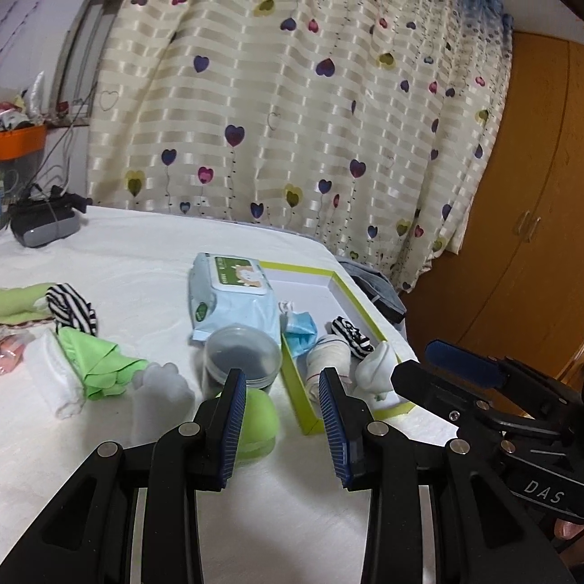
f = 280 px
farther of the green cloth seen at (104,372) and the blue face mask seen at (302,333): the blue face mask
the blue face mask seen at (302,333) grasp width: 37 millimeters
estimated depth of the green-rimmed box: 483 millimeters
